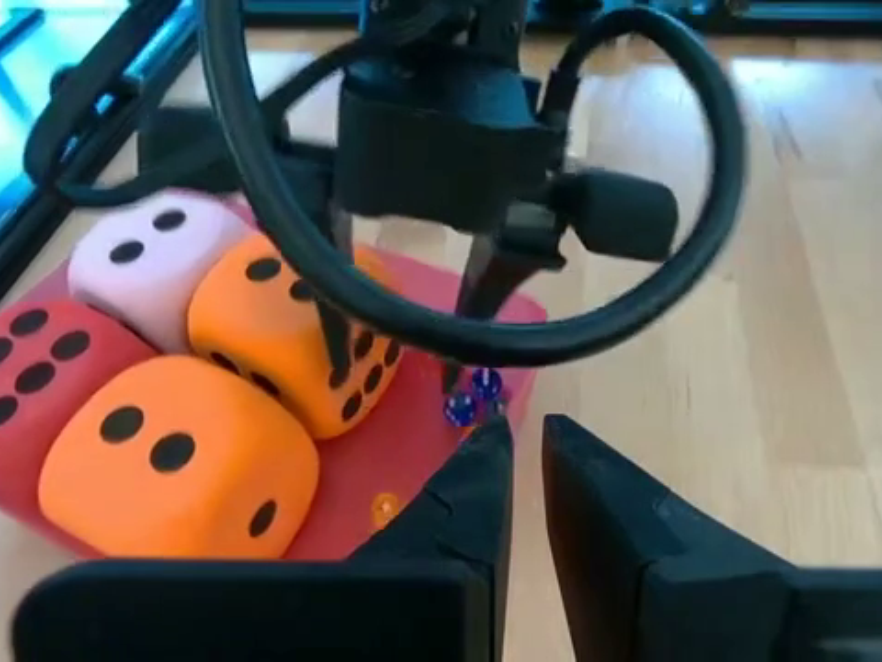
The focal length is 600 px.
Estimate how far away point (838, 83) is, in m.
0.493
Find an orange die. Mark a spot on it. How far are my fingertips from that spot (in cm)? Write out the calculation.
Where the fingertips would meet: pixel (517, 441), depth ≈ 11.0 cm
Orange die: pixel (182, 462), depth ≈ 21.3 cm
Ahead = object depth - fingertip depth = 21.3 - 11.0 = 10.3 cm
Right of the fingertips ≈ -11.1 cm
Down from the fingertips ≈ 2.6 cm
Distance = √(ahead² + right² + down²) = √(10.3² + (-11.1)² + 2.6²) = 15.4 cm
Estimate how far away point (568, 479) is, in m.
0.084
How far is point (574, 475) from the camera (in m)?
0.081
